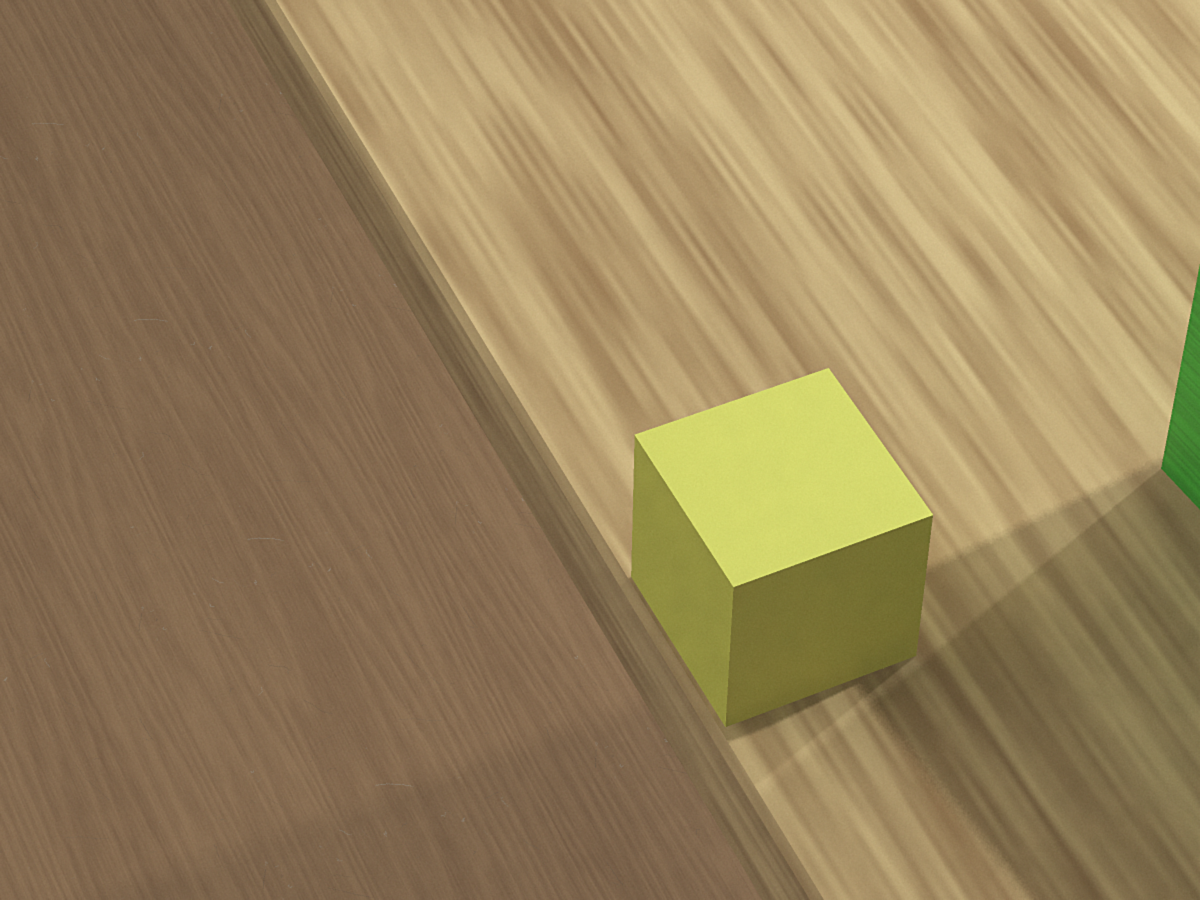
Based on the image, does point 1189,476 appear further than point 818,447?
Yes

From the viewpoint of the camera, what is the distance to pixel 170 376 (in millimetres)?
2055

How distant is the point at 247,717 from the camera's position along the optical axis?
1886mm

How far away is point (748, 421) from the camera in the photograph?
0.771 meters

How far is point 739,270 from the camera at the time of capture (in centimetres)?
87.1

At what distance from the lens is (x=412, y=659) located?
1.914 m

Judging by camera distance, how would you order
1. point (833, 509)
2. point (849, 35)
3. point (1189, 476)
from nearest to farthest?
1. point (833, 509)
2. point (1189, 476)
3. point (849, 35)

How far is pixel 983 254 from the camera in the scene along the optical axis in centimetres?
87.5

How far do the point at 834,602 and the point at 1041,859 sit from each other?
0.230ft

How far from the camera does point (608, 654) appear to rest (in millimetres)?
1918

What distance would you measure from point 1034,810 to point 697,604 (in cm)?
8.5

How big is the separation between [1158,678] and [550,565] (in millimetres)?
1185

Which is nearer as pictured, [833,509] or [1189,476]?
[833,509]

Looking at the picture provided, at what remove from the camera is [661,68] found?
0.921 metres

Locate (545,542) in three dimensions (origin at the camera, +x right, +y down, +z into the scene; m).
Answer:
(-0.030, 0.052, 1.972)

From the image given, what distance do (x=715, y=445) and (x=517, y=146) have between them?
0.528 feet

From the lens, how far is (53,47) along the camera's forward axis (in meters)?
2.248

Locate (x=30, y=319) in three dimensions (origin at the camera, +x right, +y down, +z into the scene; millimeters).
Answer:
(-337, -77, 2085)

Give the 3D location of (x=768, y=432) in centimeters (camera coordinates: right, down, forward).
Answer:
(3.7, -0.4, 76.9)

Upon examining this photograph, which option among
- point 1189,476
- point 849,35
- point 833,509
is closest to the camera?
point 833,509

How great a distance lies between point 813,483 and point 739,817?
7.7 cm

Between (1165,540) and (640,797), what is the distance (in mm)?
1059
